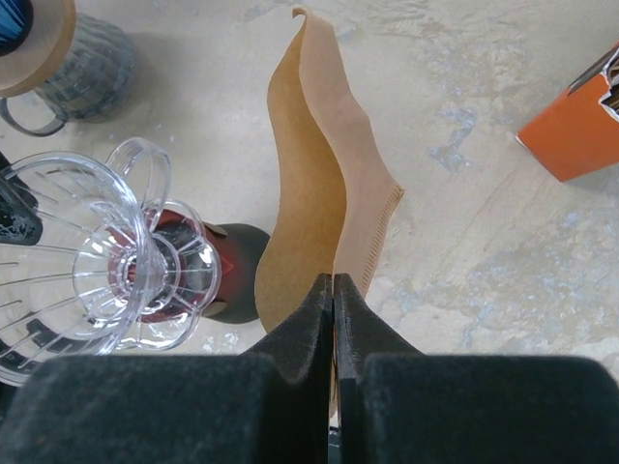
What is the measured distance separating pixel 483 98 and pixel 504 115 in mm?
24

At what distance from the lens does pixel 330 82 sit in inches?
5.52

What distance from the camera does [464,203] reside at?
35.1 centimetres

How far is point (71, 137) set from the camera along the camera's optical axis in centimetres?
46.8

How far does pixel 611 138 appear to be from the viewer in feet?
0.761

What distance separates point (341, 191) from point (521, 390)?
0.366 ft

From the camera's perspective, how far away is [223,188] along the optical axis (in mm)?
412

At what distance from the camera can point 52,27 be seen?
1.157ft

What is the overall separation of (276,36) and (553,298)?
1.152ft

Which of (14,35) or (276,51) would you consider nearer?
(14,35)

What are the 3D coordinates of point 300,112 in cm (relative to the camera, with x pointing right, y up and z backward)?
(-0.3, 3.8, -13.3)

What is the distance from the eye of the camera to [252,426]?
31 millimetres

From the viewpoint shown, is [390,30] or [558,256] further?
[390,30]

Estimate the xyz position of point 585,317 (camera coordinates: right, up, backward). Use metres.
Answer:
(0.218, -0.068, -0.314)

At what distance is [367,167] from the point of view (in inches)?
6.06

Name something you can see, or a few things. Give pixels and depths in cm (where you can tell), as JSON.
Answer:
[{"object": "wooden ring", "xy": [36, 48]}, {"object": "glass cup", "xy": [93, 67]}, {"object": "tan coffee filter", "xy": [315, 174], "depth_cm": 13.9}]

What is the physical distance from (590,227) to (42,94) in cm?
51.1

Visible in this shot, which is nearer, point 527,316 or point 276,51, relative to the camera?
point 527,316
